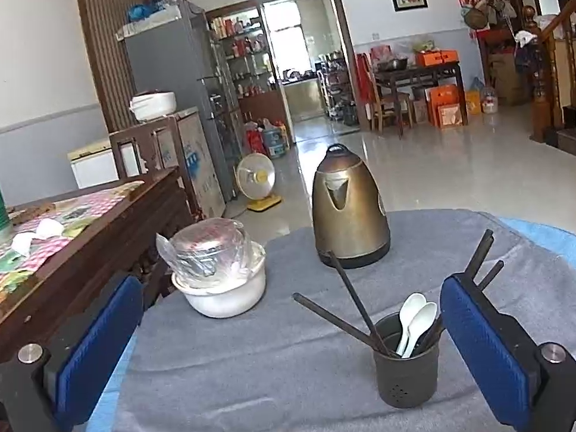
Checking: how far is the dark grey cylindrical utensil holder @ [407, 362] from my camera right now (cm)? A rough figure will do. Somewhere near 33 centimetres.
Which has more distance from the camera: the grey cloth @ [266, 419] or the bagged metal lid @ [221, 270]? The bagged metal lid, it's more distant.
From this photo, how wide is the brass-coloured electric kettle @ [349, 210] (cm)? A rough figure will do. Around 14 centimetres across.
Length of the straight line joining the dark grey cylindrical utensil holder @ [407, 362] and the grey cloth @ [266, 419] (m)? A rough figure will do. Close to 0.20 metres.
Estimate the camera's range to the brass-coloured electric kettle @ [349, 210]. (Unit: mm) About 674 millimetres from the camera.
